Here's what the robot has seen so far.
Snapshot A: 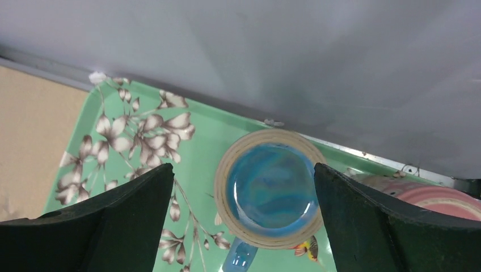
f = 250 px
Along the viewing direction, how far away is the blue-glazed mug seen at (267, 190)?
6.6 inches.
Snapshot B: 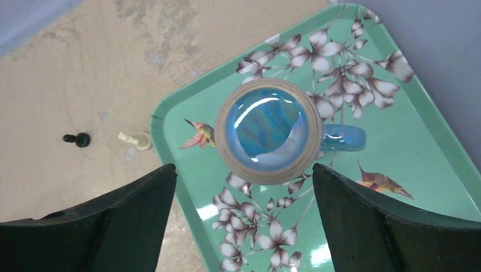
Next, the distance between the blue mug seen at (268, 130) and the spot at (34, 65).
16.1 inches.
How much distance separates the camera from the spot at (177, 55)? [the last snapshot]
13.2 inches.
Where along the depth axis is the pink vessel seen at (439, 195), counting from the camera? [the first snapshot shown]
6.2 inches.
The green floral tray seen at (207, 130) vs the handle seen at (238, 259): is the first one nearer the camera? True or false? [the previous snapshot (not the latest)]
False.
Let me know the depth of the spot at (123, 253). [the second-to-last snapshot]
3.4 inches.
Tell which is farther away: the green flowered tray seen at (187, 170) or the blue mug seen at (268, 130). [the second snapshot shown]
The green flowered tray.
